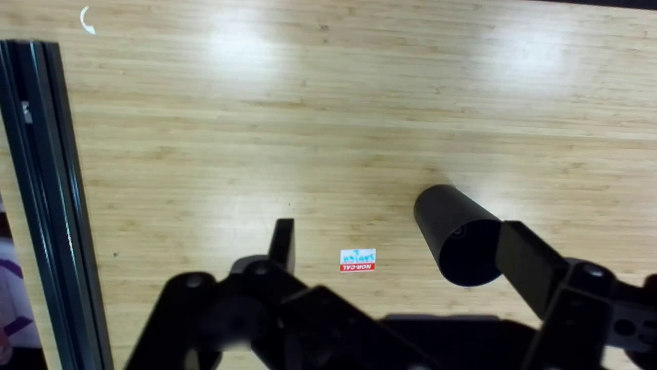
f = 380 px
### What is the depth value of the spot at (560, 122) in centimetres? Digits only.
49

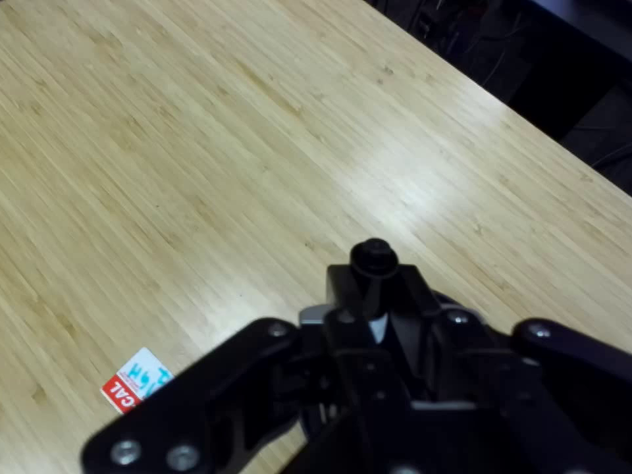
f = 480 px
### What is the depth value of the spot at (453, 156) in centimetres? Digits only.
38

